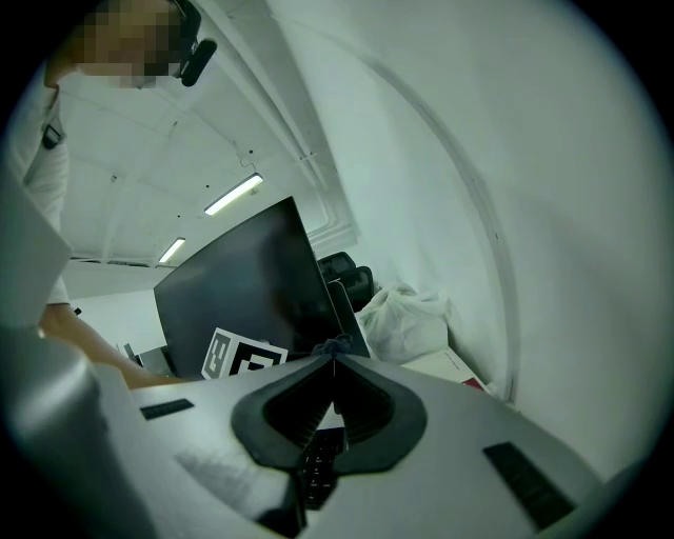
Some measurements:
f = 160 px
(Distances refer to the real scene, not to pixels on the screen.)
Q: Pixel 342,262 and pixel 303,162: distance? Roughly is fine.
A: 1.9 metres.
Q: What's farther from the viewpoint: pixel 229,296 or pixel 344,148?
A: Pixel 344,148.
Q: Seen from the camera, which is farther off, pixel 303,162 or pixel 342,262?
A: Pixel 303,162.
Q: From pixel 271,146, how far is pixel 229,296? Roughly is fine.
A: 2.9 metres.
Q: Length of the straight line joining pixel 262,162 and pixel 318,135? Roughly is fine.
A: 1.1 metres.
